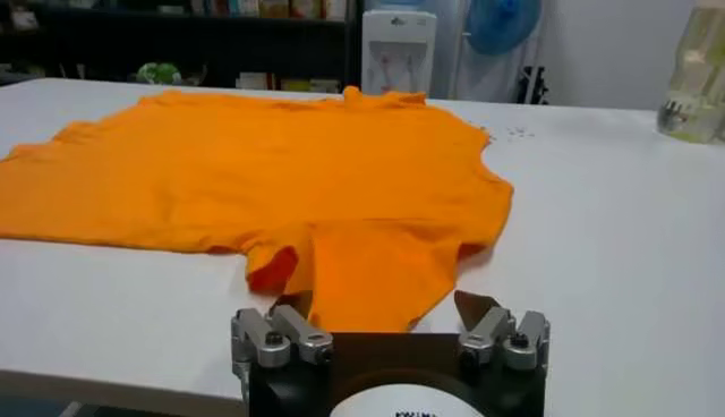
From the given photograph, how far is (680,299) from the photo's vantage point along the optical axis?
25.2cm

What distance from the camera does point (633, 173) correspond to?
423 mm

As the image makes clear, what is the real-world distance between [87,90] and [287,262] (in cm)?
67.4

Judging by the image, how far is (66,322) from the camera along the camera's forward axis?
223 mm

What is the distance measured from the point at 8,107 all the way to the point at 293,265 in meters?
0.640

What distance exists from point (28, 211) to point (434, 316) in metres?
0.352

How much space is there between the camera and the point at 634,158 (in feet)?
1.520

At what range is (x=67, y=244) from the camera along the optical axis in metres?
0.289

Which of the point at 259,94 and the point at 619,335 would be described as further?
the point at 259,94

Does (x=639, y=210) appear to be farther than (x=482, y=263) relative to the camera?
Yes

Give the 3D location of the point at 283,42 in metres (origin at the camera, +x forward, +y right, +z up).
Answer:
(1.880, -0.417, 0.854)

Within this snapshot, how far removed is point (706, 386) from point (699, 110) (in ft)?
1.514

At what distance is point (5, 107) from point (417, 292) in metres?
0.720

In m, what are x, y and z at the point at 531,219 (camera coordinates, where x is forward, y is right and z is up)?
(0.334, 0.147, -0.006)

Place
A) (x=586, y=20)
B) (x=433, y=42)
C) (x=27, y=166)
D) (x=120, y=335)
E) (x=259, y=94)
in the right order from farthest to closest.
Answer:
(x=586, y=20) → (x=433, y=42) → (x=259, y=94) → (x=27, y=166) → (x=120, y=335)

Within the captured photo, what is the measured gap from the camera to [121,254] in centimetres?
27.9

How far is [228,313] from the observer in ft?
0.761

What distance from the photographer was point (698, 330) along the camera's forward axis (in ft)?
0.751

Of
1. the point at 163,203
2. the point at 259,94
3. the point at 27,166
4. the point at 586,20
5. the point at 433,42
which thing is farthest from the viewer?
the point at 586,20

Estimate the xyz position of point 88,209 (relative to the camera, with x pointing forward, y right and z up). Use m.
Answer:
(0.328, -0.245, 0.003)

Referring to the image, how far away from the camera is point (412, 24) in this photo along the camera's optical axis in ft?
4.743

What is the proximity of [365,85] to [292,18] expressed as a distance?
0.467 metres
